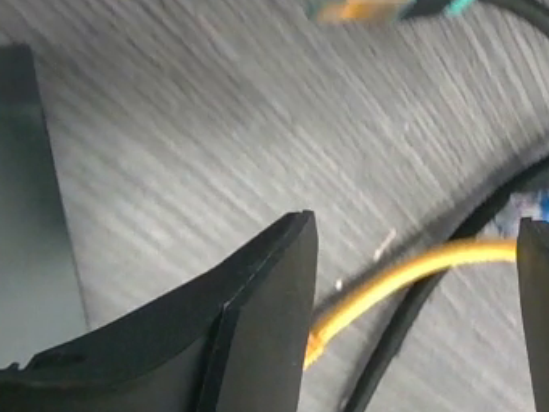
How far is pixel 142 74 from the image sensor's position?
0.152 metres

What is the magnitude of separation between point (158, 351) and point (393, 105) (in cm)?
11.2

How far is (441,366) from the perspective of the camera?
0.251 metres

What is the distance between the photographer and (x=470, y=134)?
0.192 m

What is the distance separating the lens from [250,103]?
0.164m

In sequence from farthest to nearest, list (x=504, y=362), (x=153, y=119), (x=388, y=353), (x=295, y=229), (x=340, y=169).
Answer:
(x=504, y=362) → (x=388, y=353) → (x=340, y=169) → (x=153, y=119) → (x=295, y=229)

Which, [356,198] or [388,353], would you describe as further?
[388,353]

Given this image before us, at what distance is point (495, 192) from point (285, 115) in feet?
0.244

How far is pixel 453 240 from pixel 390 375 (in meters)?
0.060

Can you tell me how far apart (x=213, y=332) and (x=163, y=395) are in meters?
0.021

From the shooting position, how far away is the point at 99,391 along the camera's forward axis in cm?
5.9

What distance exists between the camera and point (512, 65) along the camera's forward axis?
183 mm

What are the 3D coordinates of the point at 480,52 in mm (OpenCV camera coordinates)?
(54, -41, 176)

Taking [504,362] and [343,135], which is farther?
[504,362]

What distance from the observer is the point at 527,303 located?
0.130 m

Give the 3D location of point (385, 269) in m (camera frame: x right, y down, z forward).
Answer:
(0.034, 0.019, 0.212)

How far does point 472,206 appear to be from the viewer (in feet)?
0.687

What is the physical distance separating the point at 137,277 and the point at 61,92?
5.3cm

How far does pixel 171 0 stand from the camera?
0.474 ft

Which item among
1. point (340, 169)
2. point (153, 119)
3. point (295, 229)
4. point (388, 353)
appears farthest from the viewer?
point (388, 353)

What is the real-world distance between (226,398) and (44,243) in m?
0.063

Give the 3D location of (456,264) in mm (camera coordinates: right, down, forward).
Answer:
(59, 19, 223)

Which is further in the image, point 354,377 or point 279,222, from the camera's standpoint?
point 354,377
